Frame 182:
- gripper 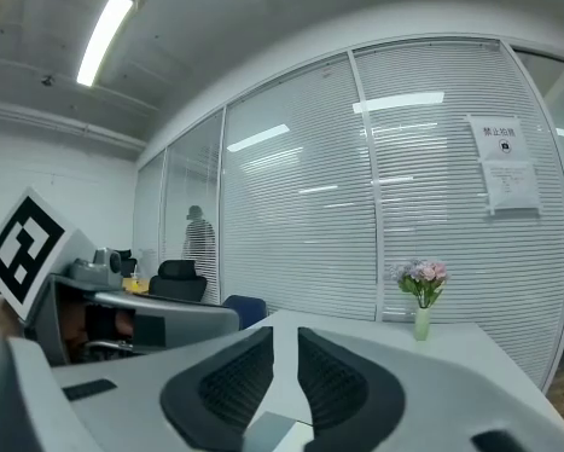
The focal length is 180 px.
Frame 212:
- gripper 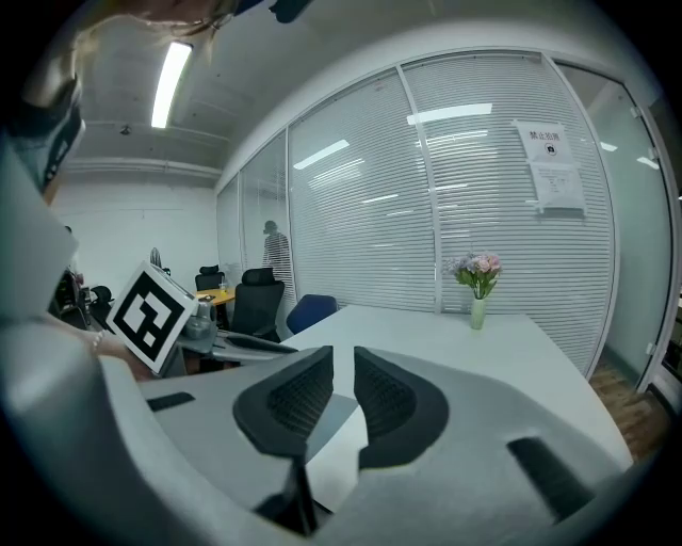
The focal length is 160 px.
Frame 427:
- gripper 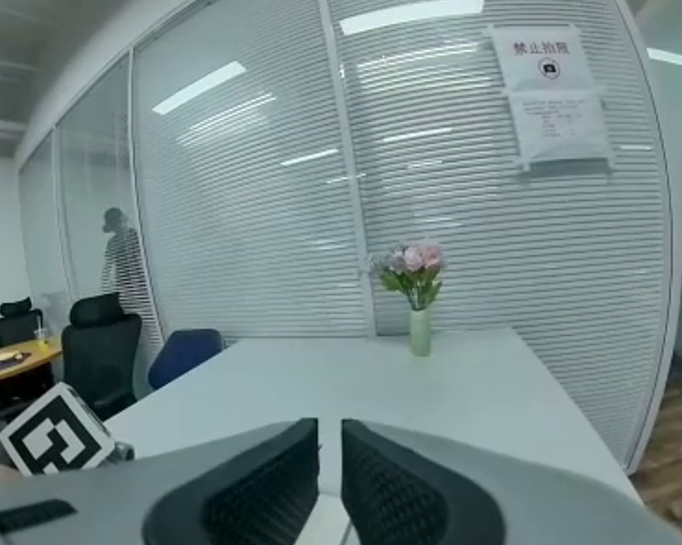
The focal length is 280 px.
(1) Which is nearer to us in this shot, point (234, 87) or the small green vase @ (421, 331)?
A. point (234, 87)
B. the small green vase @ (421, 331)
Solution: B. the small green vase @ (421, 331)
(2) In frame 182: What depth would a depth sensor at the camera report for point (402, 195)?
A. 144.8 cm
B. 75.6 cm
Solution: B. 75.6 cm
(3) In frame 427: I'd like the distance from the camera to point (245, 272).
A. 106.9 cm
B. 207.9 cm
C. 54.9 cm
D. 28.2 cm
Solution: A. 106.9 cm
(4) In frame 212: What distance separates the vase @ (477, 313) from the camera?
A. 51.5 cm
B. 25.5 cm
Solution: A. 51.5 cm
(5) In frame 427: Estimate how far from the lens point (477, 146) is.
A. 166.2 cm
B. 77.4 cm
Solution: B. 77.4 cm
